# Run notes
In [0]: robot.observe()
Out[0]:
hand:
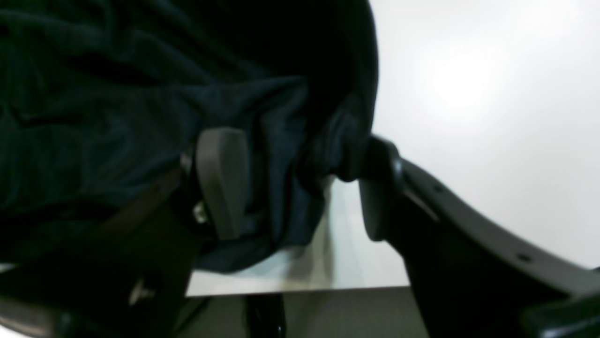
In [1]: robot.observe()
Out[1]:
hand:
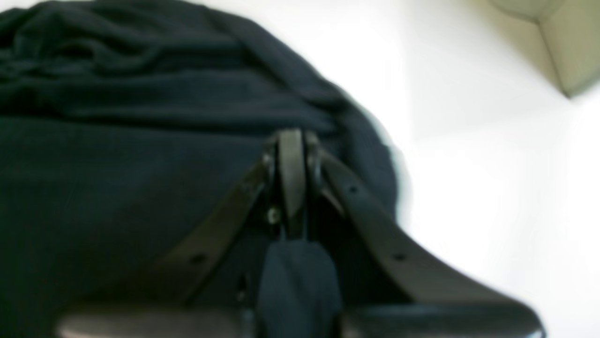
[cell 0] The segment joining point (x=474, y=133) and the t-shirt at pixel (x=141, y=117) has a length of 6.9 inches.
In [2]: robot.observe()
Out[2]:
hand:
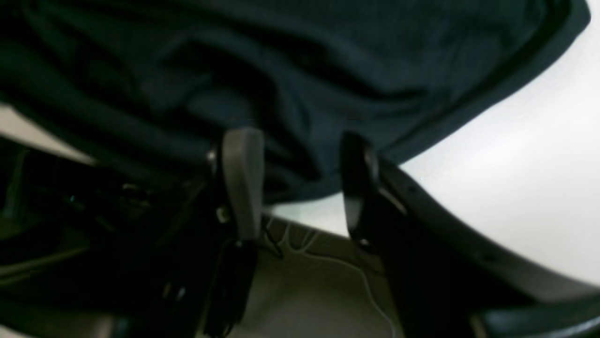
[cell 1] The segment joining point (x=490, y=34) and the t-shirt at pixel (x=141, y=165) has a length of 14.6 inches.
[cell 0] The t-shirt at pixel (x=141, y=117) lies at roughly 5.2 inches from the camera.
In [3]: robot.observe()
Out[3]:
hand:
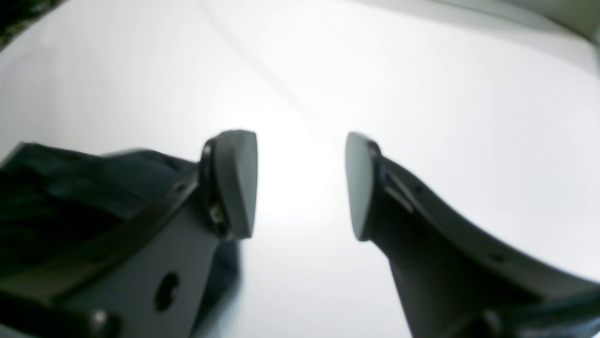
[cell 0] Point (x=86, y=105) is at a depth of 5.3 inches.
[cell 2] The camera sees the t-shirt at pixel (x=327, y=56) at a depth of 5.7 inches.
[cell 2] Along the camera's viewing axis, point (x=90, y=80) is 5.8 inches out.
